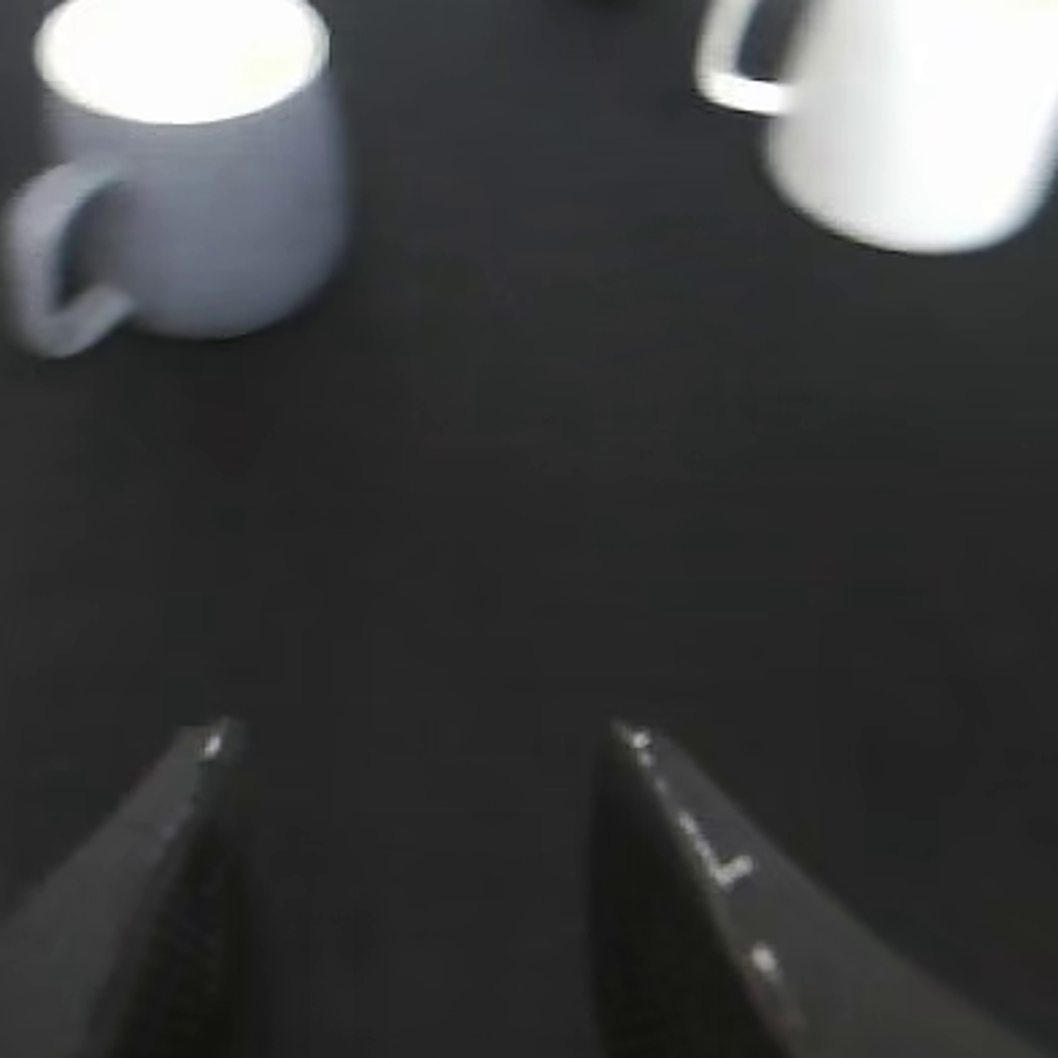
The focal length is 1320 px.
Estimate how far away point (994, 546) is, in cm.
36.4
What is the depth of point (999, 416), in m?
0.398
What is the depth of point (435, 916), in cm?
28.9
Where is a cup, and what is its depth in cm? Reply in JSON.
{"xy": [192, 187], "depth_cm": 36.6}
